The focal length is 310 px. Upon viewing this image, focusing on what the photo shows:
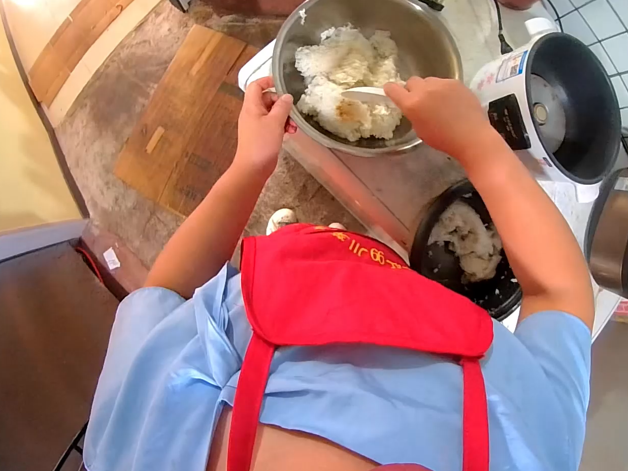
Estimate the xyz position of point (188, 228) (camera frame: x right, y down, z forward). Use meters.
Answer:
(-0.145, -0.009, 0.338)

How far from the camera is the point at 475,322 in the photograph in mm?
237

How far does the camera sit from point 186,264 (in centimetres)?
33.7

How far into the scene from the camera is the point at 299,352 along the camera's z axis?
0.693 feet

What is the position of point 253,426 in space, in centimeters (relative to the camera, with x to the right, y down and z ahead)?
(-4.1, 11.4, 16.1)

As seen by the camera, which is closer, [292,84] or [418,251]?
[418,251]

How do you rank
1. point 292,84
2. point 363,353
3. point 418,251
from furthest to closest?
point 292,84, point 418,251, point 363,353

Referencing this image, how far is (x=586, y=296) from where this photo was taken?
8.93 inches

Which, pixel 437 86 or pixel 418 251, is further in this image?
pixel 418 251

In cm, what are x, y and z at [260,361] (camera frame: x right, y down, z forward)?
(-3.8, 8.3, 19.4)

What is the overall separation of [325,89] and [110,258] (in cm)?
131.2

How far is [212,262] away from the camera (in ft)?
1.13

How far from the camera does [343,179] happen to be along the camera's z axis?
51.0 cm

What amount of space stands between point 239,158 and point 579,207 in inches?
27.10

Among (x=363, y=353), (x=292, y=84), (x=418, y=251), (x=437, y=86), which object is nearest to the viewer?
(x=363, y=353)

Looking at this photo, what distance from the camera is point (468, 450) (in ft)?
0.49

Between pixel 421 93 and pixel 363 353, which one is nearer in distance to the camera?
pixel 363 353

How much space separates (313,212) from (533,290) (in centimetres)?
109.3

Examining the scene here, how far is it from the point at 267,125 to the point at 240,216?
0.11 metres

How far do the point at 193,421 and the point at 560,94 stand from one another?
65.4 centimetres

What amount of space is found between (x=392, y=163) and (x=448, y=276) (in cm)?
23.1

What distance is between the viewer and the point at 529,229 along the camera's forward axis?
0.26 meters

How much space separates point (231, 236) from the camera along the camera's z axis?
13.86 inches
